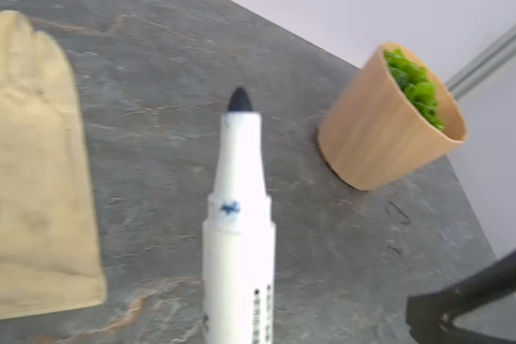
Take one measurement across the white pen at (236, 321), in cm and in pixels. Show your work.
Actual size ≈ 1.2 cm
Edge pixels: (203, 321), (271, 321)
Size in the image = 271 - 203 = 68 px
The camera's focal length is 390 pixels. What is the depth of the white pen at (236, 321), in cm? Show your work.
Depth = focal length · actual size / size in the image = 390 · 1.2 / 68 = 6.9 cm
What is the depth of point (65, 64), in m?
0.328
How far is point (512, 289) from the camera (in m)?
0.143
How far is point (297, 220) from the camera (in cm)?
40.4
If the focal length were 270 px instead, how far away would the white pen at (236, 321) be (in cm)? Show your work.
Depth = focal length · actual size / size in the image = 270 · 1.2 / 68 = 4.8 cm
